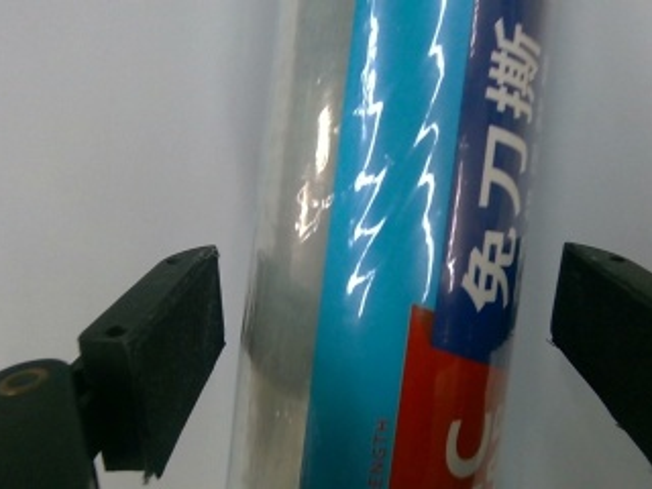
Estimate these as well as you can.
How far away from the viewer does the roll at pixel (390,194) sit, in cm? 7.7 cm.
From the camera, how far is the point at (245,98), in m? 0.141 m.
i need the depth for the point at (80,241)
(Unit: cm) 15.4 cm.
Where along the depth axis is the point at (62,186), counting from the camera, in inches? 6.1 in.
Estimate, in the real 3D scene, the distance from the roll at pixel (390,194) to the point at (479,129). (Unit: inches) 0.8 in.
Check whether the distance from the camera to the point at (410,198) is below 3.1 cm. No.
